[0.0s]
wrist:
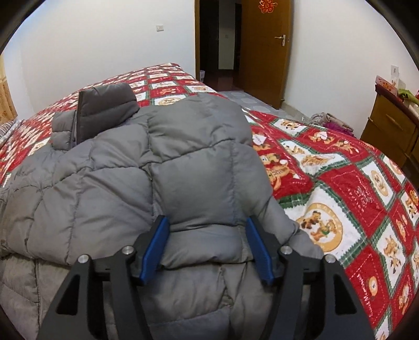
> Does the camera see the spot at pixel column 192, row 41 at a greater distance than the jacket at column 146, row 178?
yes
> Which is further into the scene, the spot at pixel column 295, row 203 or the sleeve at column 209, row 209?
Comparing how far the spot at pixel column 295, row 203 and the sleeve at column 209, row 209 are from the camera, the farther is the spot at pixel column 295, row 203.
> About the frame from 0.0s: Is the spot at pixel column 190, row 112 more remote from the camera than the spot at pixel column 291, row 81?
no
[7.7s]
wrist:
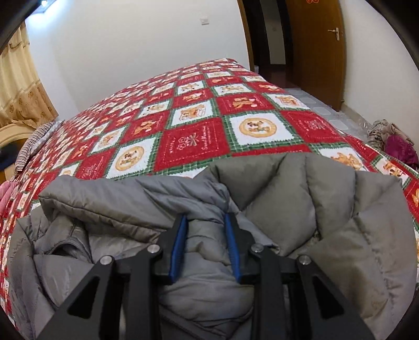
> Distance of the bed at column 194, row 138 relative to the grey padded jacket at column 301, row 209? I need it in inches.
The distance separating the grey padded jacket at column 301, row 209 and the bed at column 194, row 138 is roughly 6.7 inches.
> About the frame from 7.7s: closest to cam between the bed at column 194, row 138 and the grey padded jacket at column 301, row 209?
Between the bed at column 194, row 138 and the grey padded jacket at column 301, row 209, the one closer to the camera is the grey padded jacket.
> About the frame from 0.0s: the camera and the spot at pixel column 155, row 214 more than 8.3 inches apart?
no
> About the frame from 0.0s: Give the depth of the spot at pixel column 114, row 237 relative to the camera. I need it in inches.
From the lens, the spot at pixel column 114, row 237 is about 3.8 inches away.
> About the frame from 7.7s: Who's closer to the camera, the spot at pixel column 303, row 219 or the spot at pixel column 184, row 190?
From the camera's viewpoint, the closer of the spot at pixel column 303, row 219 and the spot at pixel column 184, row 190 is the spot at pixel column 303, row 219.
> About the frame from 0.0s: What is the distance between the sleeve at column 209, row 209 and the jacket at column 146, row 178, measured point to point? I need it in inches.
The vector from the sleeve at column 209, row 209 to the jacket at column 146, row 178 has a length of 2.3 inches.
